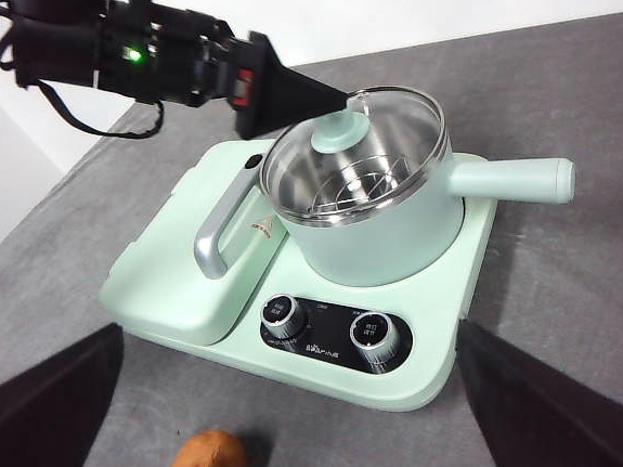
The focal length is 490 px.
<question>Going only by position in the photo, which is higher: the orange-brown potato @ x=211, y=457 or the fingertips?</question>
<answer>the fingertips</answer>
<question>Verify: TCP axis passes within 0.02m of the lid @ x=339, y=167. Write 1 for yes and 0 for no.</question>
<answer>0</answer>
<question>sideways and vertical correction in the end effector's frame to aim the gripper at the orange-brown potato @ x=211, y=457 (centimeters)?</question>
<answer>6cm to the left, then 23cm down</answer>
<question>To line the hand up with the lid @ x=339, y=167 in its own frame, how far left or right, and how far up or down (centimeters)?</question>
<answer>4cm to the right, then 3cm down</answer>
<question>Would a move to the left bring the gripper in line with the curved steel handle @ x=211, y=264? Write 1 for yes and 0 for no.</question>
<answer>1</answer>
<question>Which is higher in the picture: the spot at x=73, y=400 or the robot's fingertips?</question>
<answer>the robot's fingertips</answer>
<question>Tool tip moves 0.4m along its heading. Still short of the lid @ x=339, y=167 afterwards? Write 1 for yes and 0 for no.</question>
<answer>0</answer>
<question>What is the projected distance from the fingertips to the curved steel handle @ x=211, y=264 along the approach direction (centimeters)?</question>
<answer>29cm</answer>
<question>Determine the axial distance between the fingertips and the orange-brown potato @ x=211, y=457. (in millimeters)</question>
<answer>177mm</answer>
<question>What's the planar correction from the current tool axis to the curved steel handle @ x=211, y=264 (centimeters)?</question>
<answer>7cm to the left, then 12cm down</answer>
